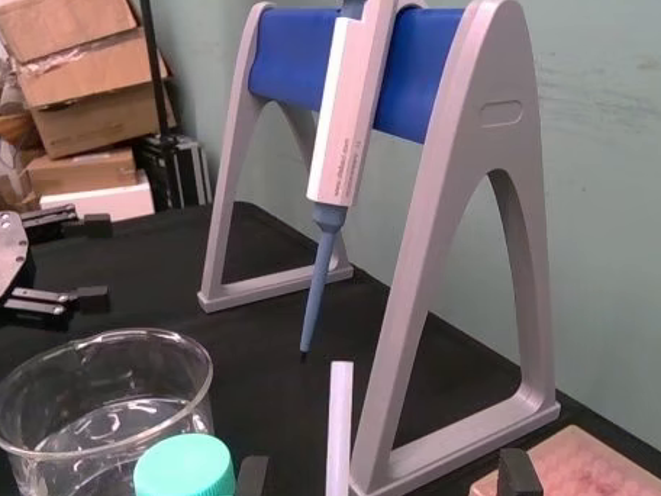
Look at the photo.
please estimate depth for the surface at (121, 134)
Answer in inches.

It's 72 inches away.

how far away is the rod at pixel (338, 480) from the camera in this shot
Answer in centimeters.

16 centimeters from the camera.

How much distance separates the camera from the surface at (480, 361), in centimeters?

Looks like 47 centimeters.

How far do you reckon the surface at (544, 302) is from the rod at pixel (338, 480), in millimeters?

It's about 230 millimeters.

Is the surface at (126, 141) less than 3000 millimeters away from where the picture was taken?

Yes

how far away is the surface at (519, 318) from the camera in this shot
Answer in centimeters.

Roughly 37 centimeters from the viewpoint.

